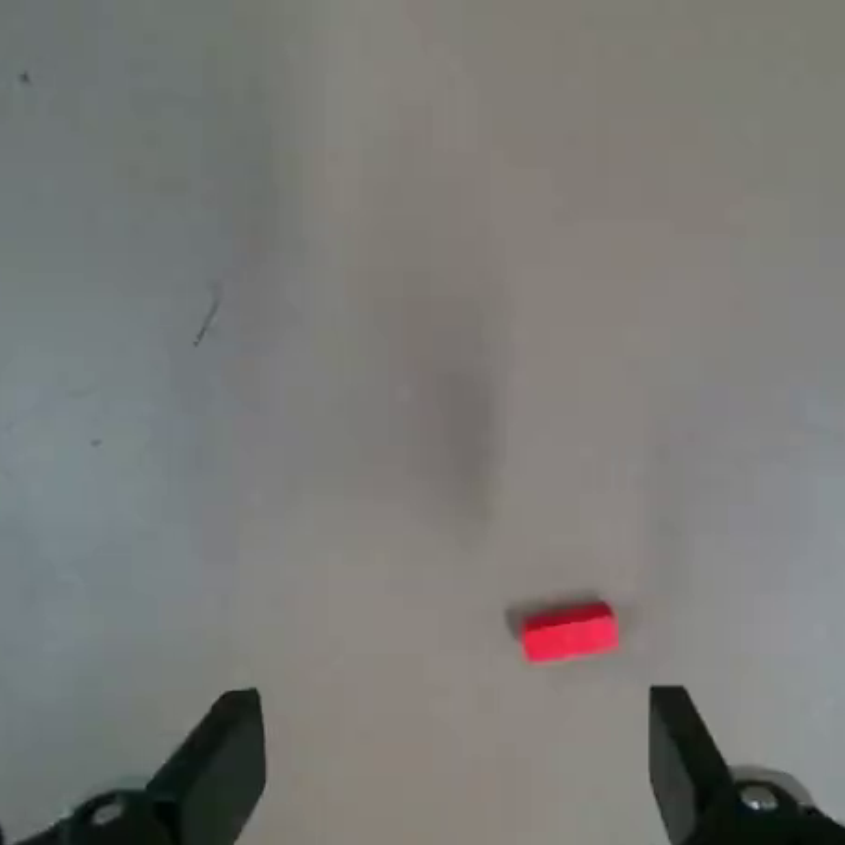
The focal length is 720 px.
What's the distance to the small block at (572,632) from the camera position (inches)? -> About 9.5 inches.
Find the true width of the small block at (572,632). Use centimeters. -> About 1.8 centimeters.
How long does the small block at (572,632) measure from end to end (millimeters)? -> About 33 millimeters.
